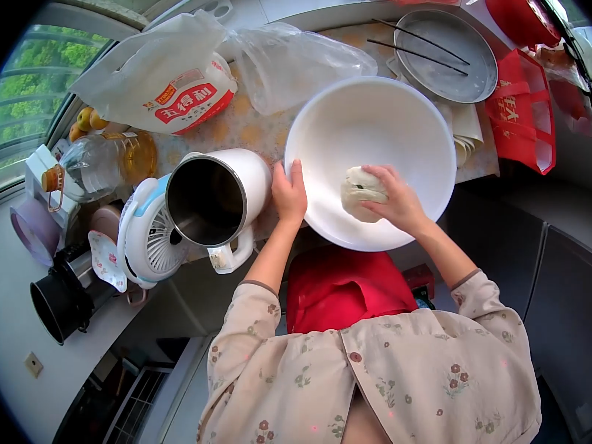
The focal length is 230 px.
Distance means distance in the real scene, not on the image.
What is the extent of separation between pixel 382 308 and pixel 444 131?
378mm

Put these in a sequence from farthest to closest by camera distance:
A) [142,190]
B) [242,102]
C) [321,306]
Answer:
[242,102], [321,306], [142,190]

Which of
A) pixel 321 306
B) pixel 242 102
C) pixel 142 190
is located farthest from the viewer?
pixel 242 102

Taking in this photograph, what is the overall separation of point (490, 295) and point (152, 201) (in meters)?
0.629

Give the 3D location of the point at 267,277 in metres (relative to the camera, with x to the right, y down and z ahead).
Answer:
(-0.049, 0.094, 0.381)

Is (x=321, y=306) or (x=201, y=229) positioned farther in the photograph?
(x=321, y=306)

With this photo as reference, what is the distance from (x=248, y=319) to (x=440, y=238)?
0.334m

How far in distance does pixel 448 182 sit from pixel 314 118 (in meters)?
0.307

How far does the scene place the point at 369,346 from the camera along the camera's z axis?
0.748ft

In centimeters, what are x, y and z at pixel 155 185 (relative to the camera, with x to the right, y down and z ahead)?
(-27.3, -7.3, 37.7)

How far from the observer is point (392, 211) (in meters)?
0.356

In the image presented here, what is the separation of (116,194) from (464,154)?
1.027 m

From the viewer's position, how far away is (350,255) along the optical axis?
563mm

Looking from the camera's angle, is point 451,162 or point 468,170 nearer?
point 451,162

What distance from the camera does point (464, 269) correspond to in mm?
299

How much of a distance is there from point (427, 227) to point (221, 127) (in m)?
0.507

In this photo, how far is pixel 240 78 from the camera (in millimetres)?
461

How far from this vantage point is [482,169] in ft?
1.535

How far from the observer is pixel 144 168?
529 millimetres

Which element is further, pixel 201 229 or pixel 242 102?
pixel 242 102

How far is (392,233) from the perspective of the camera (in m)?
0.455

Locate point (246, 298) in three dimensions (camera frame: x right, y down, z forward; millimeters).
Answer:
(-78, 117, 332)

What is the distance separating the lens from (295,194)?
0.412m
